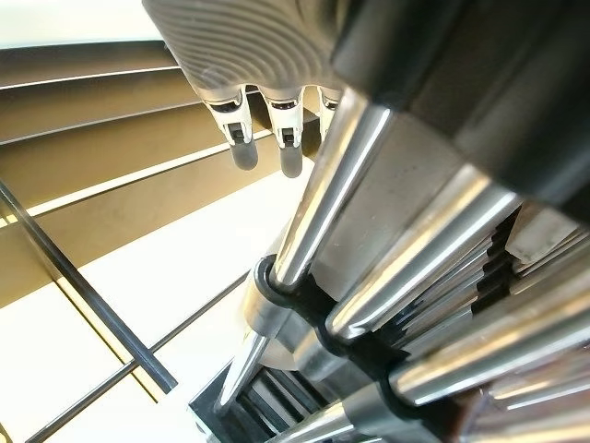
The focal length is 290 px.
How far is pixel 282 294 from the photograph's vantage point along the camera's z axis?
0.09 m

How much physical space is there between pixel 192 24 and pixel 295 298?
0.264 feet

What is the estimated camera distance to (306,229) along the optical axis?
7.9 centimetres

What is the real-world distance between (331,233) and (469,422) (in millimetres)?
63

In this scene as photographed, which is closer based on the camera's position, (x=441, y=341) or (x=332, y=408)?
(x=441, y=341)

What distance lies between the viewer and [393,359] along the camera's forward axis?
85mm

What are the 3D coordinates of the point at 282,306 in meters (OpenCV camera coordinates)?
(-0.006, 0.022, 0.091)

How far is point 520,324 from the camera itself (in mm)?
56

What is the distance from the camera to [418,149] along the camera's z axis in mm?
66

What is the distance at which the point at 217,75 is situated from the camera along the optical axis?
0.298 ft

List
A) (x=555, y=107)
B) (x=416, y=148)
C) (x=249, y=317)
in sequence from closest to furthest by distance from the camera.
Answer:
(x=555, y=107), (x=416, y=148), (x=249, y=317)

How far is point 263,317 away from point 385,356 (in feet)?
0.13

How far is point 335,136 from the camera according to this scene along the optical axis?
0.06 meters

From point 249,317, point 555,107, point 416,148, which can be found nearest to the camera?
point 555,107

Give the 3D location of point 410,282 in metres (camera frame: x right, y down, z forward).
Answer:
(0.026, 0.011, 0.069)

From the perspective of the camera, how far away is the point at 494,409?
0.264ft

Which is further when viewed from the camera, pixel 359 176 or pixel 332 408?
pixel 332 408

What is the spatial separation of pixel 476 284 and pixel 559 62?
0.374 ft

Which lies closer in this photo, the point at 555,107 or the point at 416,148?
the point at 555,107

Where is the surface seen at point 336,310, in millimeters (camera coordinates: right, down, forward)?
(11, 22, 87)

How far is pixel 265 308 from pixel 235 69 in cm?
7.3

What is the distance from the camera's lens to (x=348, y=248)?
0.286 ft
